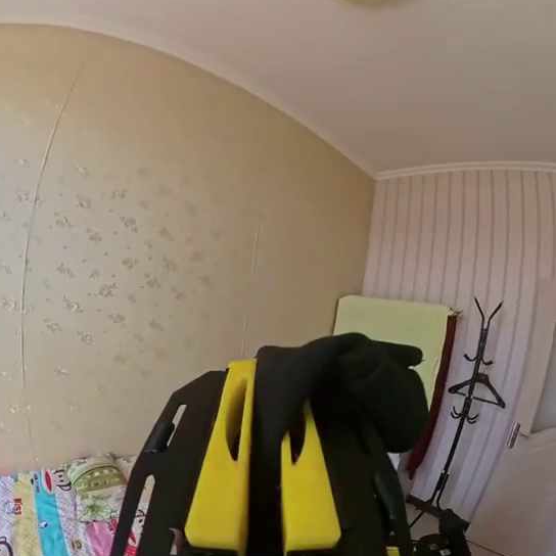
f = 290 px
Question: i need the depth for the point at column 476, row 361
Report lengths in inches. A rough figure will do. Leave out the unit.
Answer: 85

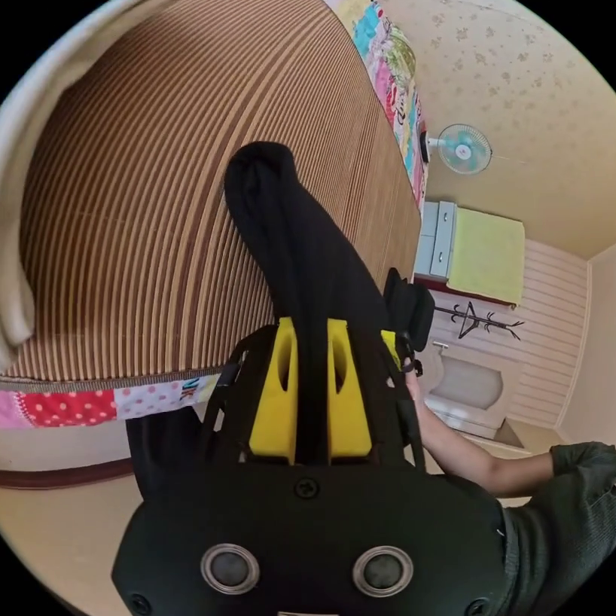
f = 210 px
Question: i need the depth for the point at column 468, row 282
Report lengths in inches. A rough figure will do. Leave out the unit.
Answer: 89

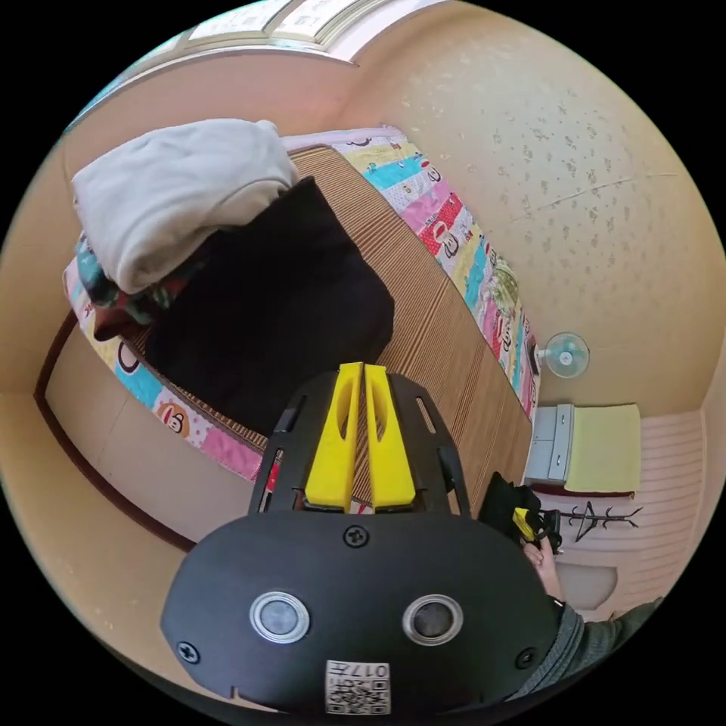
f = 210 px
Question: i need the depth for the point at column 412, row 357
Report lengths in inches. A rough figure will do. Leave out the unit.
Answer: 27

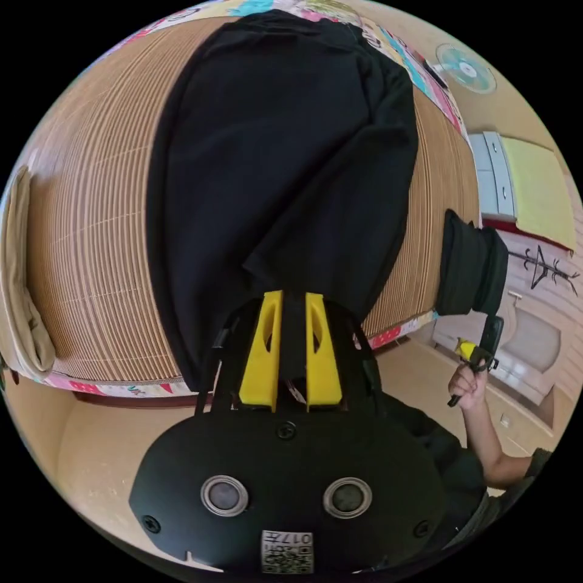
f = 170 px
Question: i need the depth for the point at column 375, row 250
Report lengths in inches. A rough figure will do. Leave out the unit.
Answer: 11

